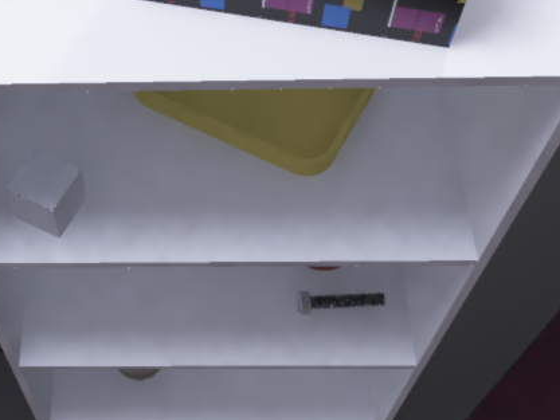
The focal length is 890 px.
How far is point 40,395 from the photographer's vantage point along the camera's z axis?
81.9 centimetres

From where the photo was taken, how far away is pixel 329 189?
0.611 m

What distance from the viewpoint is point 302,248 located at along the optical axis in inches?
23.03

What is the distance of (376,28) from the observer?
17.13 inches

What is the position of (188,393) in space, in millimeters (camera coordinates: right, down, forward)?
(-93, 188, 903)

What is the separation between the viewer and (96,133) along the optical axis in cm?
62.0

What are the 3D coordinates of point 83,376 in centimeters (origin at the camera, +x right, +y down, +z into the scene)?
(-20.2, 17.3, 90.1)

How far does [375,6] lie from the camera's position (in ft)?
1.387

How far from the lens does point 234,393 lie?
2.977 feet

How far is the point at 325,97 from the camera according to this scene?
25.51 inches

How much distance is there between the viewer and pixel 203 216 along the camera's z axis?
591 millimetres
